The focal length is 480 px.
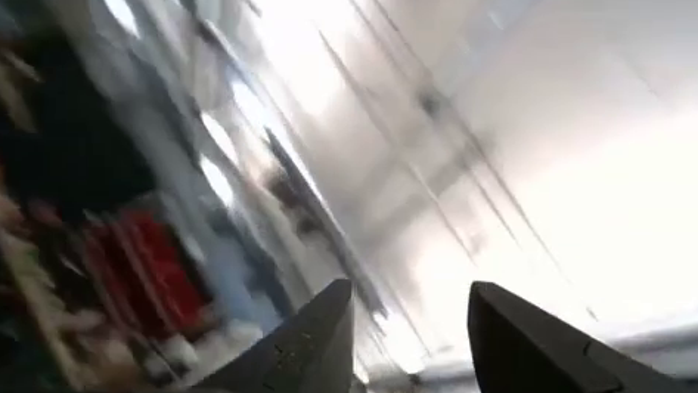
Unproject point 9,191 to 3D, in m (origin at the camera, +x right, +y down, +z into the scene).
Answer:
(-2.098, -0.029, 3.043)

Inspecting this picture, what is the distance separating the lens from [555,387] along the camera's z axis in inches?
2.50

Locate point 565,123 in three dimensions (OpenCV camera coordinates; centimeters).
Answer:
(85.0, -28.6, 184.1)

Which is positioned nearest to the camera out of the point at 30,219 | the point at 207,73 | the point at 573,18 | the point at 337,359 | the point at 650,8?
the point at 337,359

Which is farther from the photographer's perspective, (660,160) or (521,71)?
(521,71)

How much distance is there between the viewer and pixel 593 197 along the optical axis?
1.845 meters

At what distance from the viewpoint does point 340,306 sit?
3.44 inches

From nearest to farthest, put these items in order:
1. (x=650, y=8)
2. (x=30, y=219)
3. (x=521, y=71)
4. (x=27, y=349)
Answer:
(x=650, y=8)
(x=521, y=71)
(x=27, y=349)
(x=30, y=219)

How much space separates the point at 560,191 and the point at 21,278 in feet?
9.496

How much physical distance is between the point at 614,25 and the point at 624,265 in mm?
902

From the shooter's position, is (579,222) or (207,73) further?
(207,73)

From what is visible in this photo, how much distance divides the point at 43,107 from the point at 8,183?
68.5 centimetres

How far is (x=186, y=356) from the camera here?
2826 mm

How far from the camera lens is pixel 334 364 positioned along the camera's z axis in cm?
7.6

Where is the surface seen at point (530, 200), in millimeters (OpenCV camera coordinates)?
(810, 17, 2093)

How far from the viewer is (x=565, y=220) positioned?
1.979m

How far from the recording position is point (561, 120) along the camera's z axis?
1.856 metres

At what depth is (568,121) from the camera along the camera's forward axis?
1.833 metres

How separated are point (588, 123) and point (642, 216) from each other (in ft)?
1.314

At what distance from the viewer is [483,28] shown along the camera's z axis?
200.8 cm

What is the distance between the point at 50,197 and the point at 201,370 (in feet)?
5.097

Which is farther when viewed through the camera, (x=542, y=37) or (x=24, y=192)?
(x=24, y=192)

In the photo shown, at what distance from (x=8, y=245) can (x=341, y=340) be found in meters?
3.367
